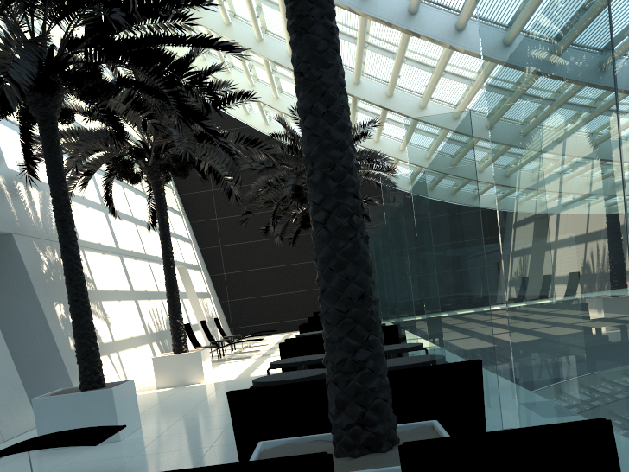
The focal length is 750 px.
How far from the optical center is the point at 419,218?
19.6 ft

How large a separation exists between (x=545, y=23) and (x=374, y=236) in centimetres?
852

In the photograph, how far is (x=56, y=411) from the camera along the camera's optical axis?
878cm

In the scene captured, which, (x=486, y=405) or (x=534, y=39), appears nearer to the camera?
(x=534, y=39)

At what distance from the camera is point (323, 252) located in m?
3.64

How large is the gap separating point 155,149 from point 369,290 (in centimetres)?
1241

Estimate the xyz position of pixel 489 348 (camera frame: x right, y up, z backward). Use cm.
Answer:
(138, -88, -589)

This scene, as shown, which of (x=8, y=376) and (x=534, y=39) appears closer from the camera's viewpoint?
(x=534, y=39)

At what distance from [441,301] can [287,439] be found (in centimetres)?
229

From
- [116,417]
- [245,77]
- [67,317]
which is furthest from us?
[245,77]

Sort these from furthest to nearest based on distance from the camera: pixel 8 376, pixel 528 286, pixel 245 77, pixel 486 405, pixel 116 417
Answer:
pixel 245 77
pixel 8 376
pixel 116 417
pixel 486 405
pixel 528 286

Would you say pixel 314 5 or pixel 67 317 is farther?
pixel 67 317

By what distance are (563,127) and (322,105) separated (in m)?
1.11

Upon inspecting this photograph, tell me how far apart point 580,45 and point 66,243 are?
758 centimetres

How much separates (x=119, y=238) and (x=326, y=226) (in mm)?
17974

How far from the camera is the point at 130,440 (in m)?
8.70

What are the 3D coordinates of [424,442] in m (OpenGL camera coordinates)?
(0.37, -0.68, -2.45)

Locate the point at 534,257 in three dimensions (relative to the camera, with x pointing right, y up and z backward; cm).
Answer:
(89, -9, -311)

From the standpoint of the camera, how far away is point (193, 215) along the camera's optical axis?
34.4 metres

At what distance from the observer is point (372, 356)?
3.56 metres

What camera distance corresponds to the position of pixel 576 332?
10.1ft

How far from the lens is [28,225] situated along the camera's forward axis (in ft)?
47.3

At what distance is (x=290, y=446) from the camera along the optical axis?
3.91 meters
